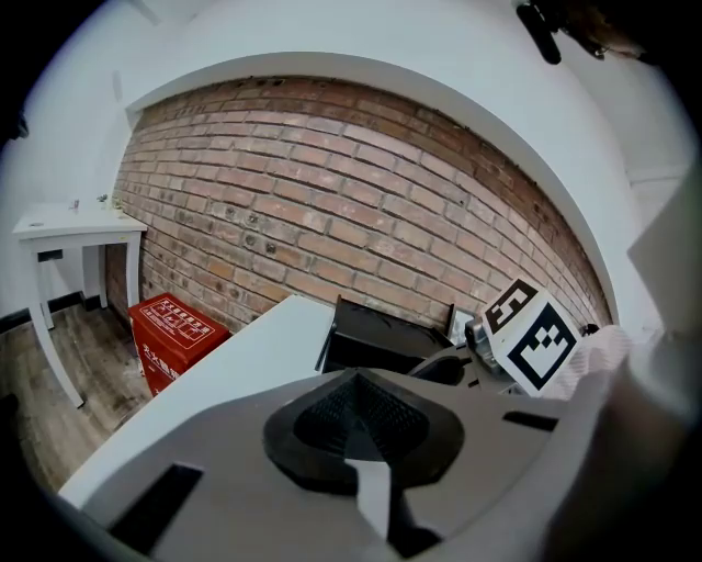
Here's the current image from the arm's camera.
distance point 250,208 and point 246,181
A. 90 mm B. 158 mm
A
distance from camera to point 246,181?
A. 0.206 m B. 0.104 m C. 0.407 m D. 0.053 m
C
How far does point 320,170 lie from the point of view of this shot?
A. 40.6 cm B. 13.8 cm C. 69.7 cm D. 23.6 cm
A
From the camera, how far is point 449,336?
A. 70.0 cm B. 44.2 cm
B
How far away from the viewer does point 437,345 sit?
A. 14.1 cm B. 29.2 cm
B
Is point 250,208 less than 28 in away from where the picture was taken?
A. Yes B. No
A
